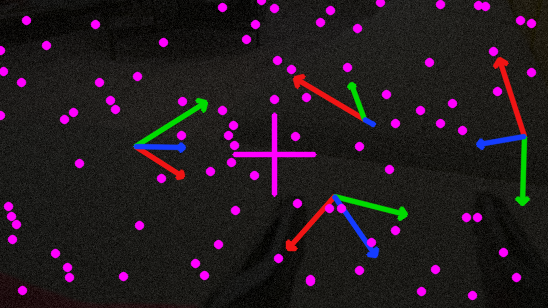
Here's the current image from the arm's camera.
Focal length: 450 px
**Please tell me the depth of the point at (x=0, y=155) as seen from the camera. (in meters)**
Roughly 0.539 m

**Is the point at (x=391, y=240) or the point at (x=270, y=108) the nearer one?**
The point at (x=391, y=240)

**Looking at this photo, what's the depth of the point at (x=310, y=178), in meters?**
Roughly 0.448 m

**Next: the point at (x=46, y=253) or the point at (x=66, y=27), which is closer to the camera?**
The point at (x=46, y=253)

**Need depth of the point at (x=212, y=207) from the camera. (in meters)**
Roughly 0.408 m

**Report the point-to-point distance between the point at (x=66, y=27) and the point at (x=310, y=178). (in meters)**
Roughly 2.686 m

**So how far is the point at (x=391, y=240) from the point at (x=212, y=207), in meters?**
Roughly 0.153 m

